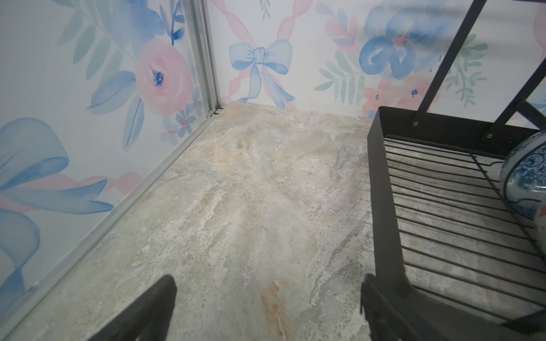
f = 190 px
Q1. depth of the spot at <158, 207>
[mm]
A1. 246 mm

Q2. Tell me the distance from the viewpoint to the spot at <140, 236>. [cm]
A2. 21.7 cm

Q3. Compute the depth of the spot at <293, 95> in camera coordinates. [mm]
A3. 455 mm

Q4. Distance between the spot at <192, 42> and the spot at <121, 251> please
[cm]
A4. 39.8 cm

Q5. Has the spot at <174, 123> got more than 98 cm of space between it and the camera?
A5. no

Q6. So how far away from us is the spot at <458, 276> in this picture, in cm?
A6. 19.1 cm

